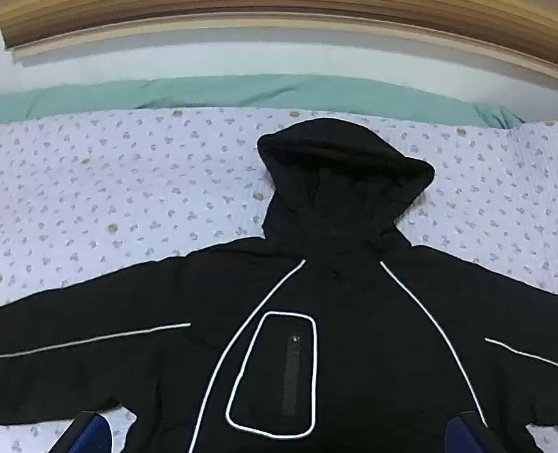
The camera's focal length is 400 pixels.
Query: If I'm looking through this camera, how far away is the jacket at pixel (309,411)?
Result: around 0.444 m
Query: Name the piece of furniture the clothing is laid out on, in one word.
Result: Bed
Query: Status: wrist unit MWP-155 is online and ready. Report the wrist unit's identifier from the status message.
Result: MWP-155
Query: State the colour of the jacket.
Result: The jacket is black.
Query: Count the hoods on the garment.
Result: One hood
